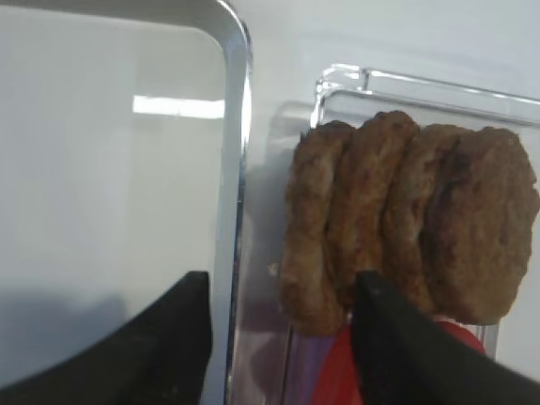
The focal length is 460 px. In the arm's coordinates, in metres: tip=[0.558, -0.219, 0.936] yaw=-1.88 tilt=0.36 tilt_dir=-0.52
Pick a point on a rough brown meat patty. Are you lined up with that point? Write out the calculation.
Rough brown meat patty: at (313, 309)
Going straight down, the gripper lands at: (275, 281)
Gap right in the picture ≈ 0.013 m
Gap up in the picture ≈ -0.011 m
Picture right, in the arm's axes = (cos(yaw), sin(yaw)) = (cos(-1.88), sin(-1.88)) = (-0.304, -0.953)
Picture up, in the arm's axes = (-sin(yaw), cos(yaw)) = (0.953, -0.304)
Move = gap right · picture right + gap up · picture up = 0.013 · (-0.304, -0.953) + (-0.011) · (0.953, -0.304) = (-0.014, -0.009) m
Goal = tip + move = (0.558, -0.219) + (-0.014, -0.009) = (0.544, -0.228) m
Length of the move = √((-0.014)² + (-0.009)²) = 0.017 m
Lined up (within 0.02 m)? 0.017 < 0.02, so yes
